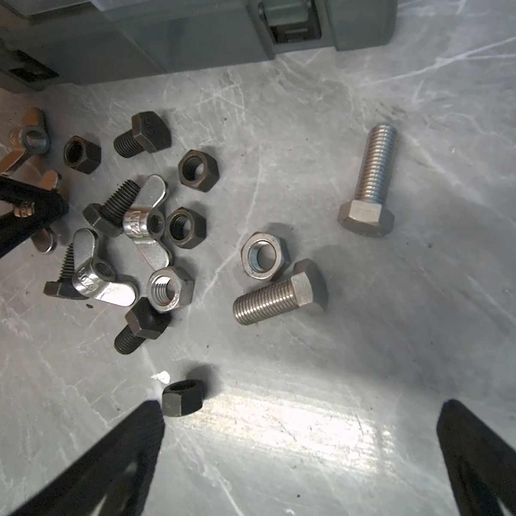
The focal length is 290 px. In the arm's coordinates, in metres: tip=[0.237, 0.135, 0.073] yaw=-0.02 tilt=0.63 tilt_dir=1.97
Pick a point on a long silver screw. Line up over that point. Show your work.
Long silver screw: pixel (365, 216)
Spot straight below the gripper: (329, 363)
Offset right in the image ≈ 0.022 m
Offset up in the image ≈ 0.068 m
Image right, in the arm's axes = (cos(yaw), sin(yaw)) = (cos(-0.02), sin(-0.02)) = (1.000, -0.020)
Image up, in the arm's axes = (-sin(yaw), cos(yaw)) = (0.020, 1.000)
Move = offset right * image right + offset up * image up = 0.022 * (1.000, -0.020) + 0.068 * (0.020, 1.000) = (0.023, 0.068) m
Target = tip + move = (0.237, 0.135) + (0.023, 0.068) = (0.260, 0.203) m
Distance to move = sqrt(0.023^2 + 0.068^2) = 0.072 m
Lined up before moving (within 0.02 m)? 0.072 >= 0.02, so no
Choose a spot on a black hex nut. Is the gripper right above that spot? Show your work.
Black hex nut: pixel (81, 151)
Spot straight below the gripper: (329, 363)
Offset right in the image ≈ -0.179 m
Offset up in the image ≈ 0.128 m
Image right, in the arm's axes = (cos(yaw), sin(yaw)) = (cos(-0.02), sin(-0.02)) = (1.000, -0.020)
Image up, in the arm's axes = (-sin(yaw), cos(yaw)) = (0.020, 1.000)
Move = offset right * image right + offset up * image up = -0.179 * (1.000, -0.020) + 0.128 * (0.020, 1.000) = (-0.176, 0.132) m
Target = tip + move = (0.237, 0.135) + (-0.176, 0.132) = (0.061, 0.267) m
Distance to move = sqrt((-0.176)^2 + 0.132^2) = 0.220 m
Lined up (within 0.02 m)? 0.220 >= 0.02, so no
